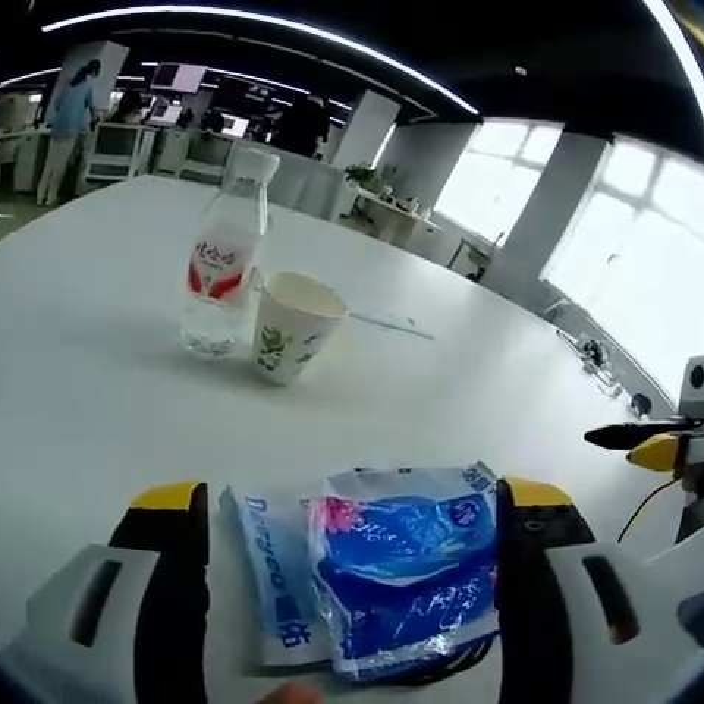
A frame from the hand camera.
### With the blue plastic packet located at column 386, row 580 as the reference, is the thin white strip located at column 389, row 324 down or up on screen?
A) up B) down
A

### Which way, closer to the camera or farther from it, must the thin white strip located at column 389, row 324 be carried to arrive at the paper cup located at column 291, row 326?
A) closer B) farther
A

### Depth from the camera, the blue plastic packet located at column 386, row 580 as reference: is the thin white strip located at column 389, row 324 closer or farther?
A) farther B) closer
A

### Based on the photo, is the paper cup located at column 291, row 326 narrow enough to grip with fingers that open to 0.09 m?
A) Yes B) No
A

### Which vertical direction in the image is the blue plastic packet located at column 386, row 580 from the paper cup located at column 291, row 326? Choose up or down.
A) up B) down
B

